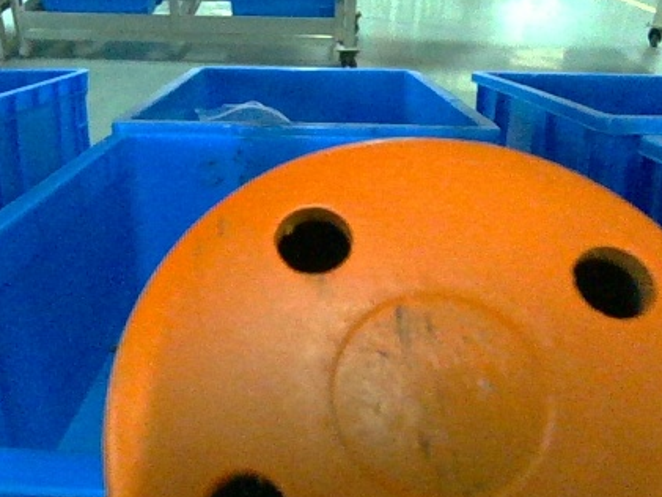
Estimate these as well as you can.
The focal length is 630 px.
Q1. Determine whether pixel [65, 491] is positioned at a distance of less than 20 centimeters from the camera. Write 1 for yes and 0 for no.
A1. 1

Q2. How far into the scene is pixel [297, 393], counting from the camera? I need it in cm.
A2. approximately 6.8 centimeters

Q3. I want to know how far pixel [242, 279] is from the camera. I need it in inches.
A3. approximately 3.0 inches

